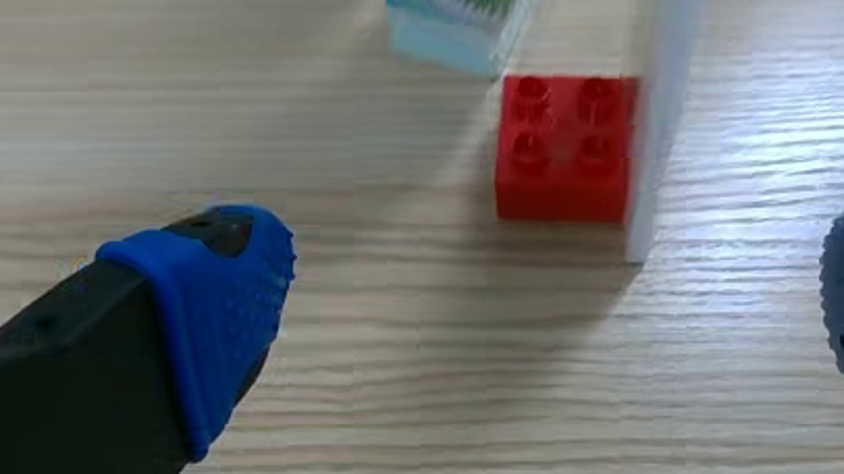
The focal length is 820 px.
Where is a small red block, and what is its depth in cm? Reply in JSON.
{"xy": [566, 127], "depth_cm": 19.5}
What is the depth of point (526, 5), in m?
0.237
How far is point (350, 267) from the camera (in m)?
0.206
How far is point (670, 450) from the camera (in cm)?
18.5
